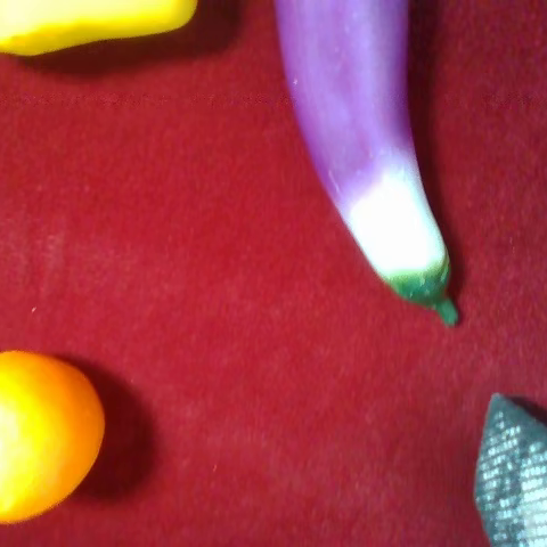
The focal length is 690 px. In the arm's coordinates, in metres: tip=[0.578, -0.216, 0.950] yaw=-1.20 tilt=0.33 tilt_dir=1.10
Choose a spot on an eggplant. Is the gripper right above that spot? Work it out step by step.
Eggplant: pixel (342, 46)
Where the gripper would land: (281, 274)
Gap right in the picture ≈ 0.022 m
Gap up in the picture ≈ 0.092 m
Picture right, in the arm's axes = (cos(yaw), sin(yaw)) = (cos(-1.20), sin(-1.20)) = (0.362, -0.932)
Picture up, in the arm's axes = (-sin(yaw), cos(yaw)) = (0.932, 0.362)
Move = gap right × picture right + gap up × picture up = 0.022 × (0.362, -0.932) + 0.092 × (0.932, 0.362) = (0.094, 0.013) m
New position = tip + move = (0.578, -0.216) + (0.094, 0.013) = (0.672, -0.203) m
Length of the move = √(0.094² + 0.013²) = 0.095 m
Lined up (within 0.02 m)? 0.095 ≥ 0.02, so no
